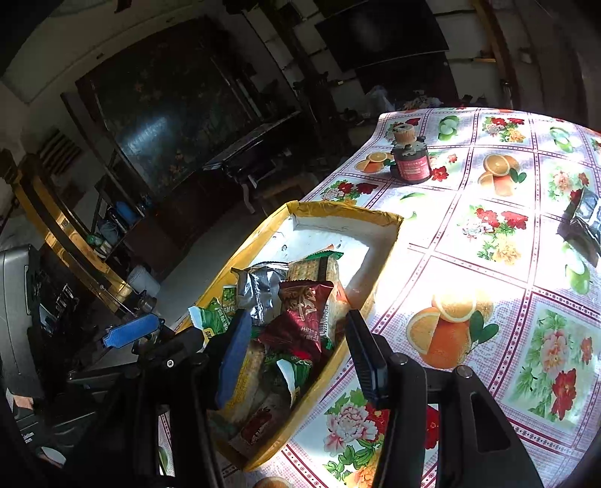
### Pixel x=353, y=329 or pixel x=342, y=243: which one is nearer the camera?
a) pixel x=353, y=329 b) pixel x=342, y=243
a

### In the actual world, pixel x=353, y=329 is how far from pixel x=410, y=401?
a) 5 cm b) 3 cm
a

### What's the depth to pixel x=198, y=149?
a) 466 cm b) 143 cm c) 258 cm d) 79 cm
c

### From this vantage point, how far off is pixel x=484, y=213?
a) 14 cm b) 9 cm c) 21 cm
c

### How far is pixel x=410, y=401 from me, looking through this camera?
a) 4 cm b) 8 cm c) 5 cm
c

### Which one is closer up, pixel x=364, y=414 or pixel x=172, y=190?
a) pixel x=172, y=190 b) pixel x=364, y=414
b

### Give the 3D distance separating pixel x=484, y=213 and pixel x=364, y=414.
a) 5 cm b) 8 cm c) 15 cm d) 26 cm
d

